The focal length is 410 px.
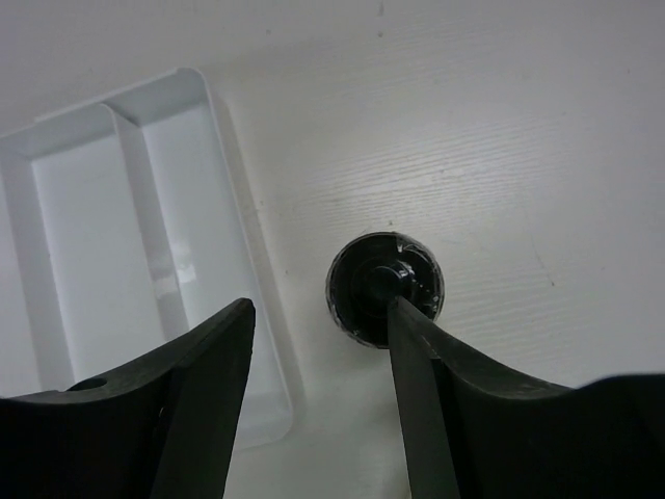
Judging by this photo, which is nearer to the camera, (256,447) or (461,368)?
(461,368)

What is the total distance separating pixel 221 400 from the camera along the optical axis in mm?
107

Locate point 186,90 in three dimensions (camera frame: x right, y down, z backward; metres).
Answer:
(-0.115, -0.125, -0.317)

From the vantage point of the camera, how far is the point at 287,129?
1.070 ft

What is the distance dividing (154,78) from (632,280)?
0.38m

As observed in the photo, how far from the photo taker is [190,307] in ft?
1.04

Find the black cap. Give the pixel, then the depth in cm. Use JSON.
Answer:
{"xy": [375, 286], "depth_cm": 19.3}

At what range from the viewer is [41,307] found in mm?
317

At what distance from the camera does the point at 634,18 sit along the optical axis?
310mm

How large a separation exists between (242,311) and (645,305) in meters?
0.29

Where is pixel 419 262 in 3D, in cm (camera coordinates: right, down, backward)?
(3.9, 0.5, -19.1)

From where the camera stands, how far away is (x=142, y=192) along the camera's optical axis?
328 millimetres

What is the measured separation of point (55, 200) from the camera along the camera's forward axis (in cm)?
33.7

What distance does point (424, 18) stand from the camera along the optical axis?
1.071ft

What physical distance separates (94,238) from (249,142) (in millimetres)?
148

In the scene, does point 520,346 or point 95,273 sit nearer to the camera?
point 520,346

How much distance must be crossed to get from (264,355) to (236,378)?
0.19 meters

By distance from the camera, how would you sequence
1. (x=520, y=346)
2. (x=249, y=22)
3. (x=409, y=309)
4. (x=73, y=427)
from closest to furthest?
(x=73, y=427) < (x=409, y=309) < (x=520, y=346) < (x=249, y=22)
